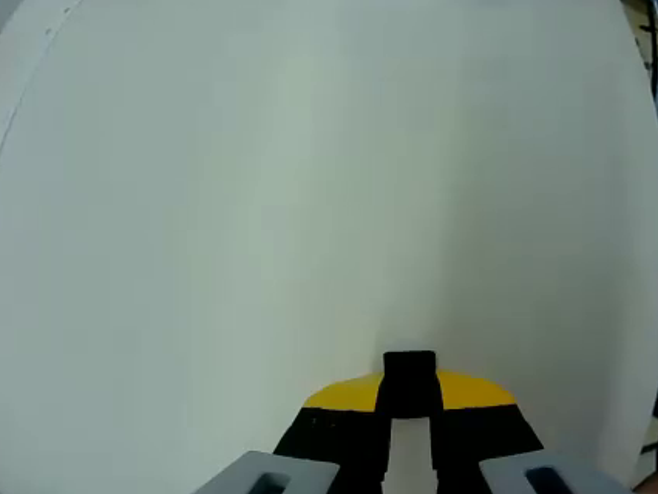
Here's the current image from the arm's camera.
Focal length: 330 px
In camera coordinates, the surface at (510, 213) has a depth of 12.7 cm.
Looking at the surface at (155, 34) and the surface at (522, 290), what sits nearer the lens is the surface at (522, 290).
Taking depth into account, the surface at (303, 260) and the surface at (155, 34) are 20.1 cm apart.
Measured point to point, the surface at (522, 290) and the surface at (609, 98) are 13.7 cm apart.
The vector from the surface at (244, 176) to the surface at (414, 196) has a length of 7.8 cm.
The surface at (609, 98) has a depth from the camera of 12.6 cm.
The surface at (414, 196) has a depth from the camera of 13.4 cm.
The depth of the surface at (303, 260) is 13.7 cm.
